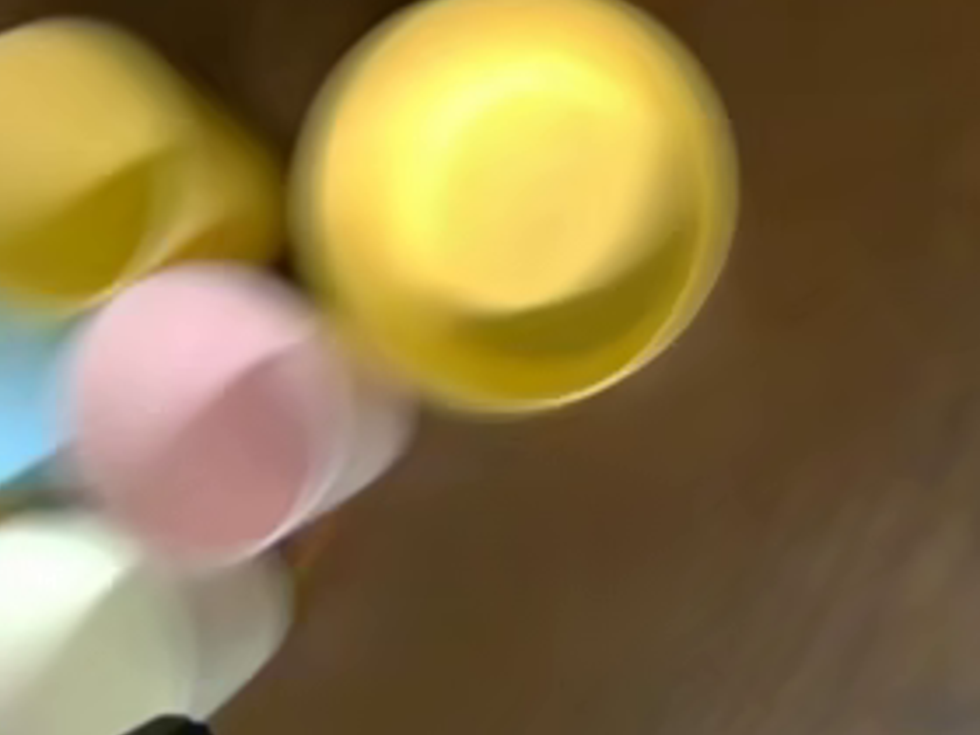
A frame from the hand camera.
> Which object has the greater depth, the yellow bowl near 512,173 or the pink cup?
Farther: the yellow bowl
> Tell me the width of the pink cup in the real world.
Looks like 7.9 centimeters.
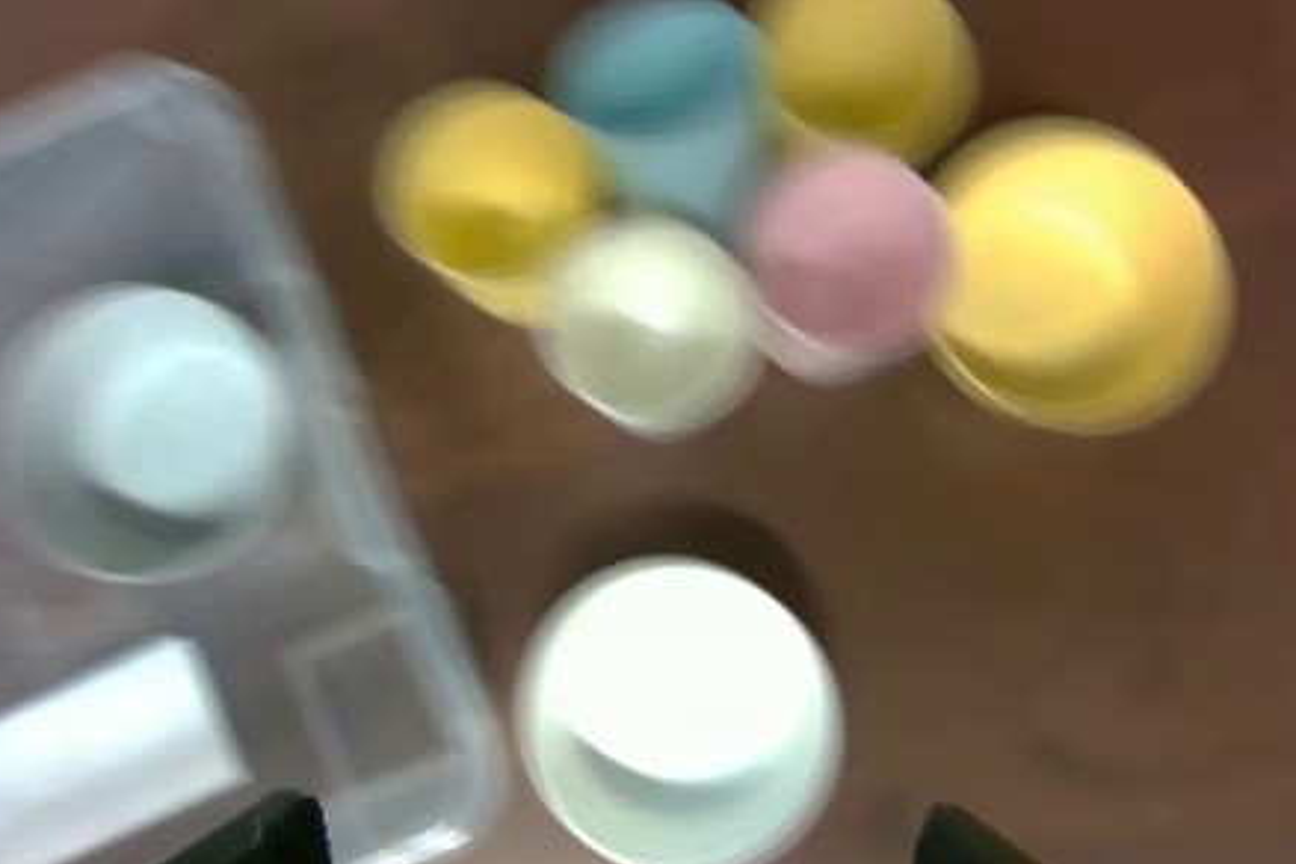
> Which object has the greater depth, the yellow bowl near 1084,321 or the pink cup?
Farther: the yellow bowl
